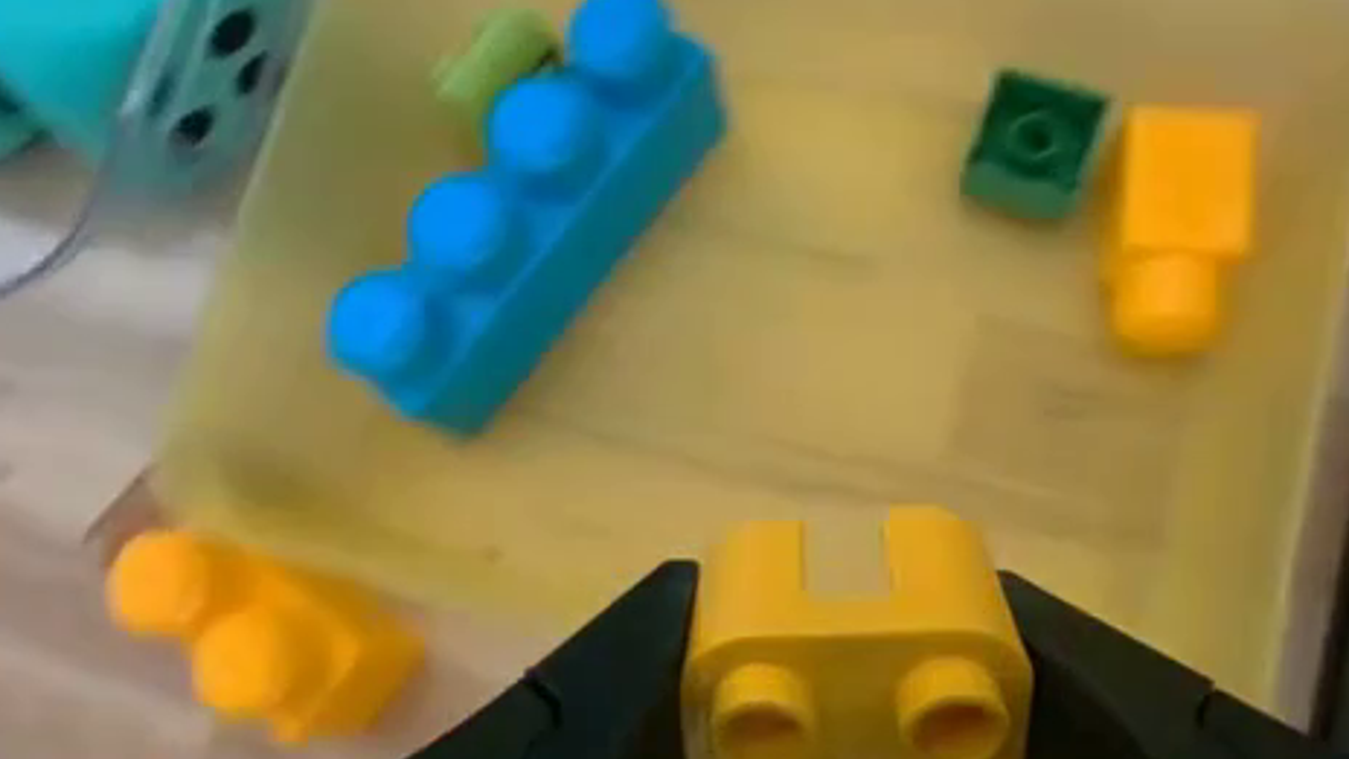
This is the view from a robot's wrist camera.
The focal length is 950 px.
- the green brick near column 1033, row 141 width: 3.2 cm
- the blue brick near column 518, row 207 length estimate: 12.3 cm
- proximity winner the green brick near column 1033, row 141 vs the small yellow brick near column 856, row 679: the small yellow brick
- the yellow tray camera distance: 27.6 cm
